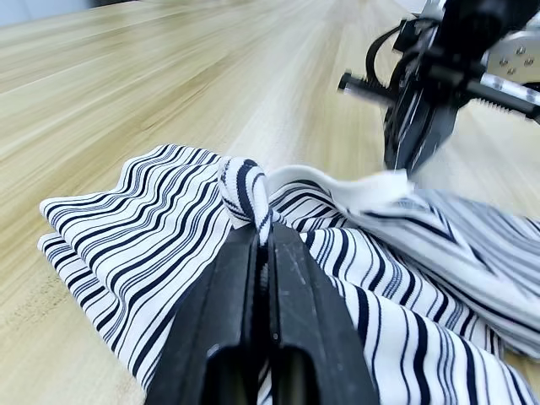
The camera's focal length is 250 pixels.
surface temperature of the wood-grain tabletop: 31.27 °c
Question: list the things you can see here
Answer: a striped cloth, black gripper jaws, another black robotic device and a wood-grain surface.

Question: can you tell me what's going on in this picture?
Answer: a black gripper is pinching a fold of white fabric with dark stripes on a light wood-grain surface, while another black robotic device reaches in at the upper right.

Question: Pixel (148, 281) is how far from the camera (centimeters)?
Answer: around 14.0 cm

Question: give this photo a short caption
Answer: robot gripper pinching striped fabric

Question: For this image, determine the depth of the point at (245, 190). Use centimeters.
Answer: around 8.6 cm

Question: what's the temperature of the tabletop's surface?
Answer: the tabletop's surface is at 31.27 °c.

